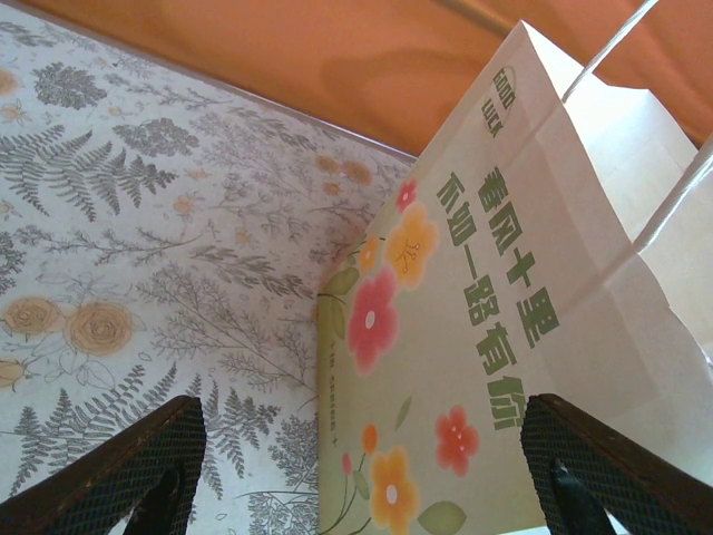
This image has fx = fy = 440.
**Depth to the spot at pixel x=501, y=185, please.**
~194mm

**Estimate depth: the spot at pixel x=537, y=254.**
~167mm

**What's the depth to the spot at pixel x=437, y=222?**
~238mm

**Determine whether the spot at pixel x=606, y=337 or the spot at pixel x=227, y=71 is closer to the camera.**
the spot at pixel x=606, y=337

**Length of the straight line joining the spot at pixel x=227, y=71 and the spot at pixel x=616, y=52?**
~485mm

